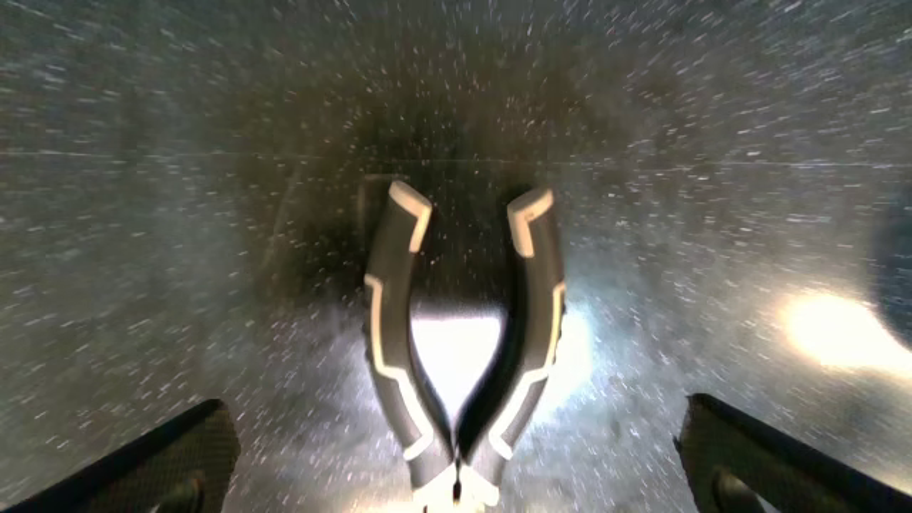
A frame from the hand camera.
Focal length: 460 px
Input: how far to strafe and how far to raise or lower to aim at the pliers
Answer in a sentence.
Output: Centering the claw on the pliers means moving it 0.2 centimetres right and 4.9 centimetres down.
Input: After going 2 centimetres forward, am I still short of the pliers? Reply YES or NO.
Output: YES
